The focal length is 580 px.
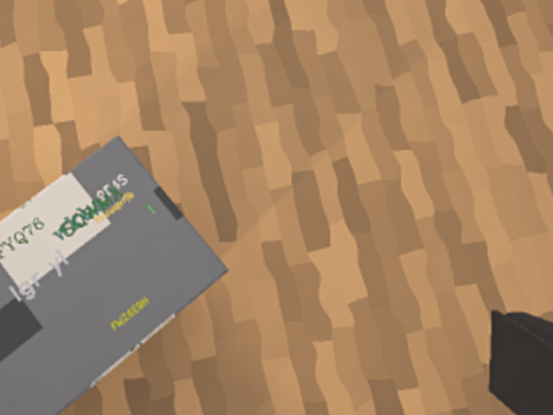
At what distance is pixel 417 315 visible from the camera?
0.827 feet

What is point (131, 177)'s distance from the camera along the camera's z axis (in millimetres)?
156

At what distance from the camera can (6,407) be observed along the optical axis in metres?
0.137

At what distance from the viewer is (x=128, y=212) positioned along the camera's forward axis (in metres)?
0.154

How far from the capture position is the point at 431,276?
0.843 feet

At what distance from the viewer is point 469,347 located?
25.5 centimetres

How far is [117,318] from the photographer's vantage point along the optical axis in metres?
0.148

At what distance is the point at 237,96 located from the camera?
25.0 cm
